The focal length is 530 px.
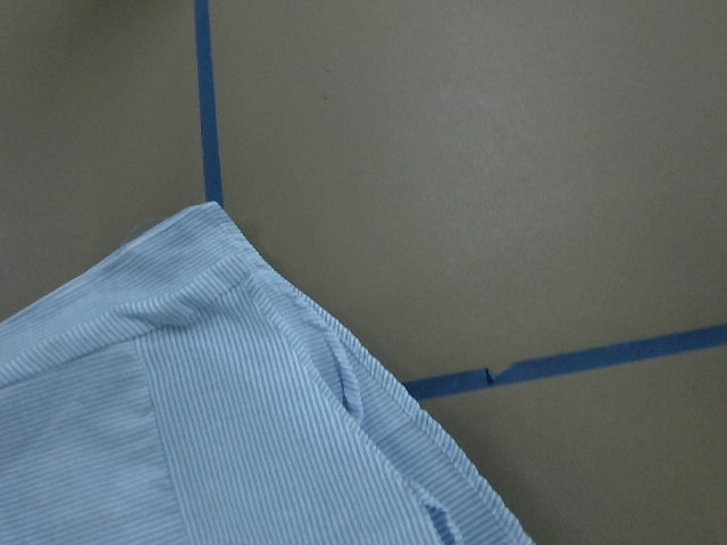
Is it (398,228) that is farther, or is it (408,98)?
(408,98)

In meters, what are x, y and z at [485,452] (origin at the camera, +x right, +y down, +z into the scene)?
(0.055, 0.083, 0.238)

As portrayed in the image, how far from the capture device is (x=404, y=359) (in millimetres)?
257

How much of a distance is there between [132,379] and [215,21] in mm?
245

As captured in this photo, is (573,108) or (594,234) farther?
(573,108)

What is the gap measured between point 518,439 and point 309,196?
0.17 meters

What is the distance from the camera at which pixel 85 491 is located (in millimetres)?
234

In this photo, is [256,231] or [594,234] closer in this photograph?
[594,234]

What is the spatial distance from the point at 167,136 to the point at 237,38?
8.5cm

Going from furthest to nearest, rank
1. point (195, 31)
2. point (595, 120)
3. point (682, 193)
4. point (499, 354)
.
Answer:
point (195, 31)
point (595, 120)
point (682, 193)
point (499, 354)

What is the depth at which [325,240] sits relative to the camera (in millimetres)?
286

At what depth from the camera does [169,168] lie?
0.31m

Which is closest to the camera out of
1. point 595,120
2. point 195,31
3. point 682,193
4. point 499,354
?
point 499,354

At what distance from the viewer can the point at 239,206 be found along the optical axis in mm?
298

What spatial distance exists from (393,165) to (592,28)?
156 millimetres

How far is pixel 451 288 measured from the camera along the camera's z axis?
10.58 inches

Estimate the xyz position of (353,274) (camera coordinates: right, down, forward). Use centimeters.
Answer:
(-0.6, 0.2, 27.7)

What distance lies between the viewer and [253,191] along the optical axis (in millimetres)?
301

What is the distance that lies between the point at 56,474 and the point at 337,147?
21.9cm

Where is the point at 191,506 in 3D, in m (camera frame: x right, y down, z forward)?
(-0.075, 0.102, 0.225)

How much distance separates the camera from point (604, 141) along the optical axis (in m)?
0.29

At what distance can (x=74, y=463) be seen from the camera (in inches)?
9.45

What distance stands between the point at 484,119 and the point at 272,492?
228 mm
